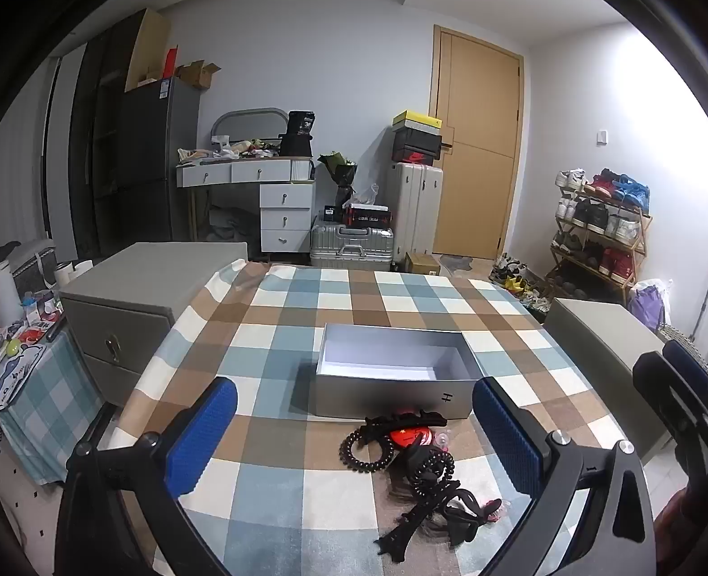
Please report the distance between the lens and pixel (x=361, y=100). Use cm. 179.5
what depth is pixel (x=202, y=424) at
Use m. 0.073
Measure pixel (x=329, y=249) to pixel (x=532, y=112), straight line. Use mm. 2280
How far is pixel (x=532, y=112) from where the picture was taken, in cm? 176.6
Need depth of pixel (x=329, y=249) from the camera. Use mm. 1579
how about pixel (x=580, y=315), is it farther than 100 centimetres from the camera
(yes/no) No
